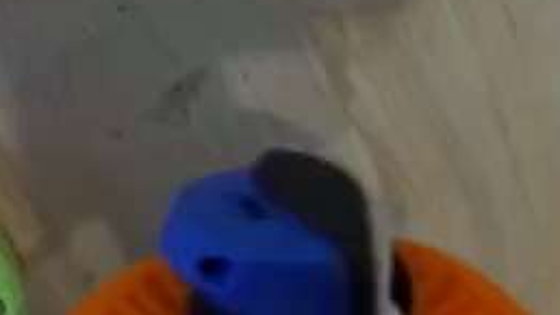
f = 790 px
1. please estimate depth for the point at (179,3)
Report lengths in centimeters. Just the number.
22.2
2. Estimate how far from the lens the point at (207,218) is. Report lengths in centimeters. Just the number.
16.7
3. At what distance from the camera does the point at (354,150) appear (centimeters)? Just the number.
25.3
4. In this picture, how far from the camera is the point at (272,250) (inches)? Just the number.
6.4
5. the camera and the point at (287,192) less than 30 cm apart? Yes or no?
yes
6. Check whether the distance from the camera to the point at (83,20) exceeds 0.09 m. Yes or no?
yes
